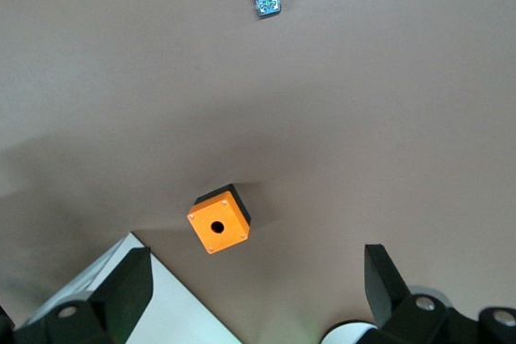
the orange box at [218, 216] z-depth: 22 in
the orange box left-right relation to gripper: left
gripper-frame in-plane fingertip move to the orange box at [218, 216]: left by 3 in; down by 5 in
